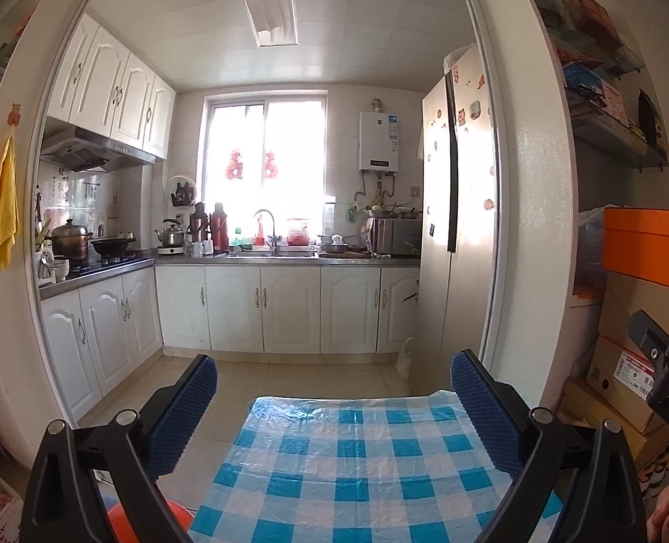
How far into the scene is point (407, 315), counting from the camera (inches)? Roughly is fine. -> It's 79 inches away.
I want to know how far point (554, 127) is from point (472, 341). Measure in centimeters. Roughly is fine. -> approx 78 centimeters
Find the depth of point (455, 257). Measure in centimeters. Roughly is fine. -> Point (455, 257) sits about 116 centimeters away.
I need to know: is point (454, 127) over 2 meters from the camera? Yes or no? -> no
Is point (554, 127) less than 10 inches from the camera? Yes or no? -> no
